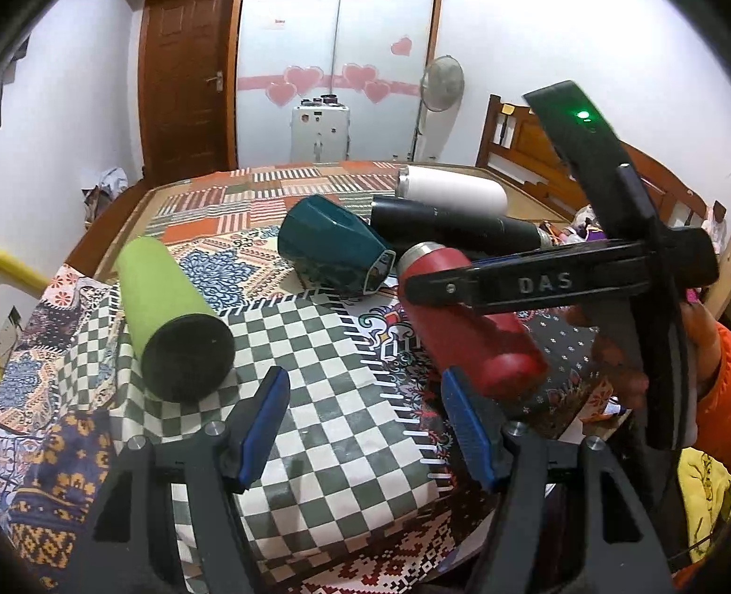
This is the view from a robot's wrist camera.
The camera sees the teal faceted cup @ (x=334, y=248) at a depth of 22.6 cm.
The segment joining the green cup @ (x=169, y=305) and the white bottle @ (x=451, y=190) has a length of 30.5 cm.
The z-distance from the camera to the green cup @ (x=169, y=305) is 14.0 cm.
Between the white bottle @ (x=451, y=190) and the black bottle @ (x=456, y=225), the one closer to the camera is the black bottle.
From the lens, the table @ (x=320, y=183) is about 105.2 cm away.
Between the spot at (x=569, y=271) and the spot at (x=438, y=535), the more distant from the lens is the spot at (x=438, y=535).
